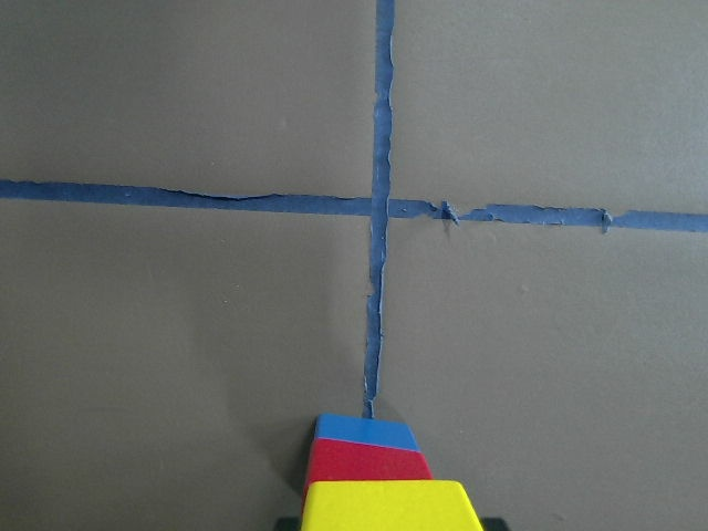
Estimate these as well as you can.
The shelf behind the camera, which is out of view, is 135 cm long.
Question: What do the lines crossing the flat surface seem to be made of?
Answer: They seem to be made of strips of tape with torn edges.

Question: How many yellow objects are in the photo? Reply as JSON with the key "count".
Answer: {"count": 1}

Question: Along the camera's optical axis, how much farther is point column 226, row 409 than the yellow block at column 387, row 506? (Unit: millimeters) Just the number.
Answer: 119

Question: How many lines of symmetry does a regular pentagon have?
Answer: A regular pentagon has five lines of symmetry.

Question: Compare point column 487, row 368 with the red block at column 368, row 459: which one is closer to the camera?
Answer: red block at column 368, row 459

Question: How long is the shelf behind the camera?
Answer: The shelf behind the camera is 135 cm long.

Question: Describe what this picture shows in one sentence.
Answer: A flat grey-brown surface is marked with two crossing lines of blue tape, with blue, red and yellow objects bunched together at the bottom edge.

